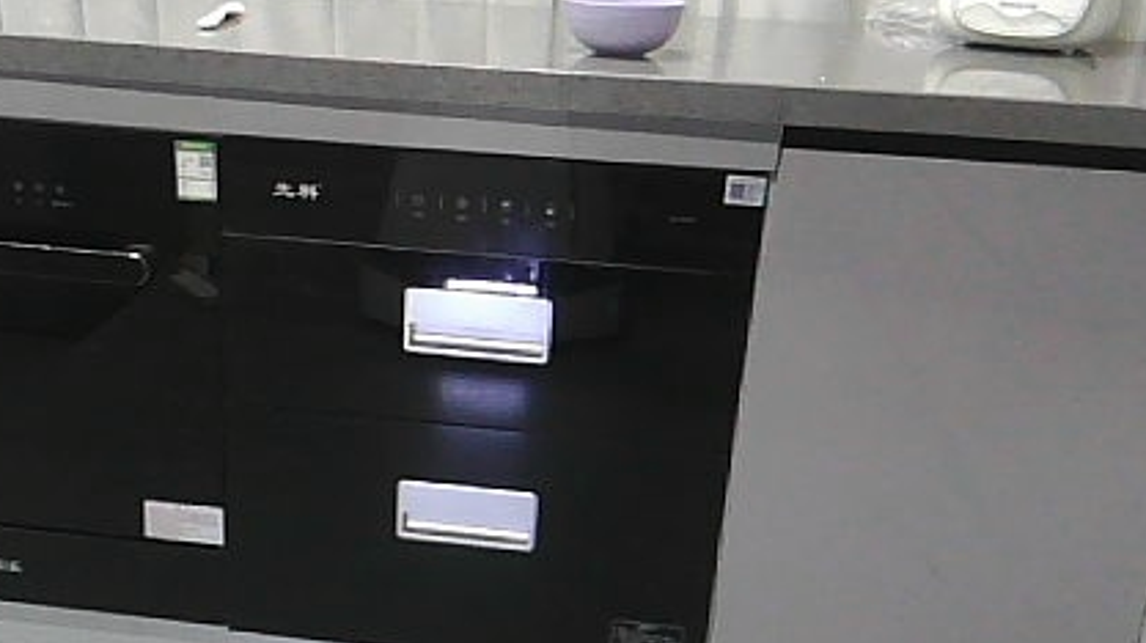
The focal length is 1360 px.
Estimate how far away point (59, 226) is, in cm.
151.3
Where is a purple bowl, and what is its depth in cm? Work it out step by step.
Pixel: (636, 26)
Edge pixels: (570, 24), (677, 24)
Span in the image = 677 − 570 = 107 px
Real span ≈ 11.7 cm
Distance = focal length × real span ÷ span in the image = 1360 × 11.7 ÷ 107 = 148.7 cm
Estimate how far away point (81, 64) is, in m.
1.436
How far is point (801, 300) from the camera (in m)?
1.427
